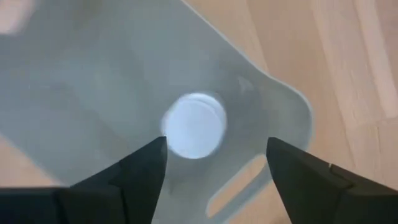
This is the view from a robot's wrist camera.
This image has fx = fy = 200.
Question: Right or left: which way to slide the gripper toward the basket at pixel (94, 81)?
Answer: I'm going with left.

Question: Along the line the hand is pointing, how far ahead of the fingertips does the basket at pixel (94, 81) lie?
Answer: The basket at pixel (94, 81) is 0.110 m ahead.

